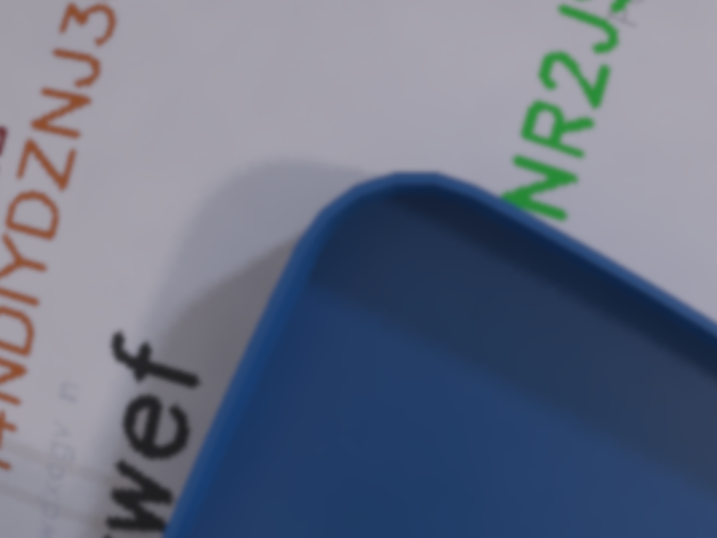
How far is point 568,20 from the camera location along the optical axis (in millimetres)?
149

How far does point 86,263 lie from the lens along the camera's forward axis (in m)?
0.158

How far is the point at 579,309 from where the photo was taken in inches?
5.81

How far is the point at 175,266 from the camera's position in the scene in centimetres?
15.6

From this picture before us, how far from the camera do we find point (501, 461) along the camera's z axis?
0.490 ft

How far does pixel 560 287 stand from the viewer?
14.8 cm

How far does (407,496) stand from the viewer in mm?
151

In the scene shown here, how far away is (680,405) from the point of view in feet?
0.480
